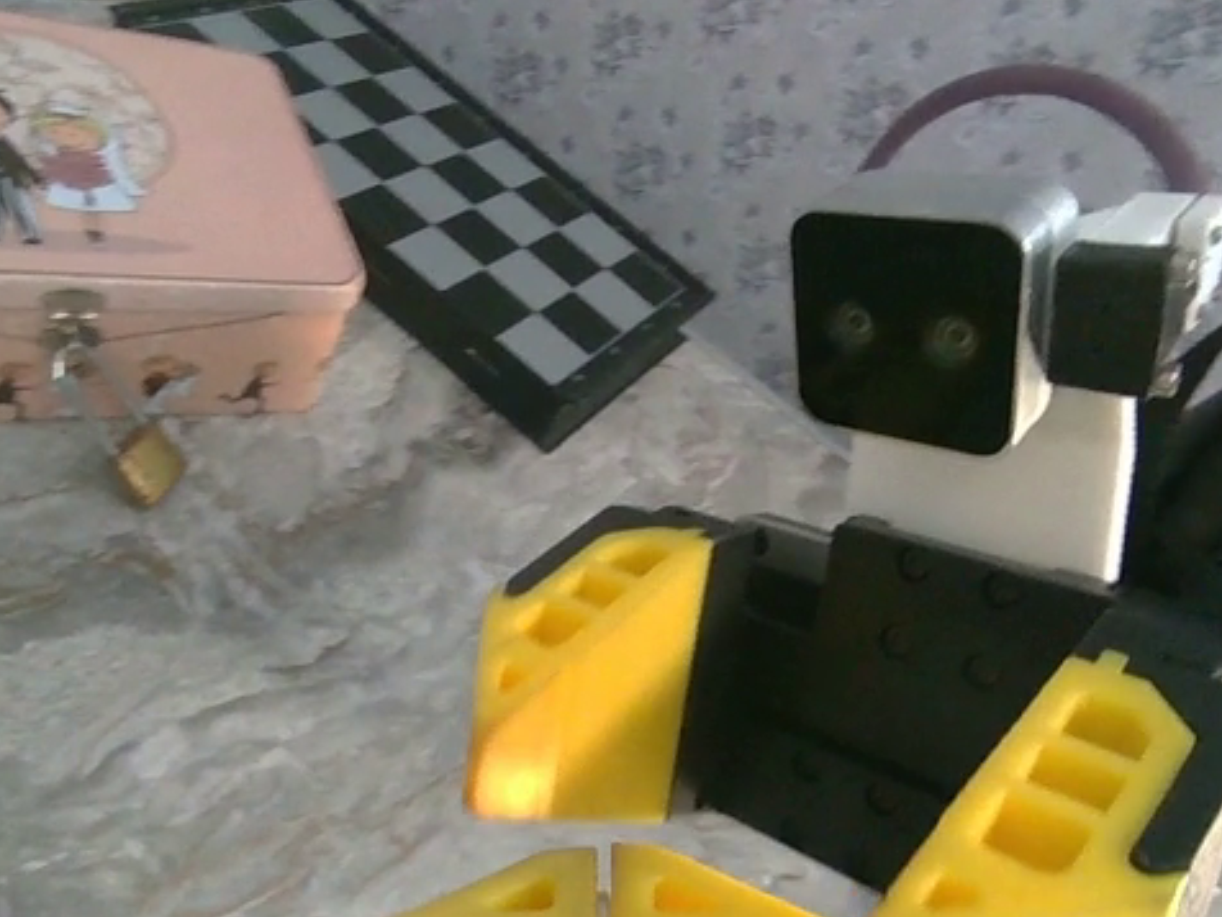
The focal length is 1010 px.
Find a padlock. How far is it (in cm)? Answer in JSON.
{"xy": [150, 463], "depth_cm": 42.9}
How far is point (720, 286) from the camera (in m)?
0.760
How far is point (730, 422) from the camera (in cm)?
65.5
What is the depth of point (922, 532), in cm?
19.4
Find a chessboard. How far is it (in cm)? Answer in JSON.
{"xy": [499, 263], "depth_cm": 58.2}
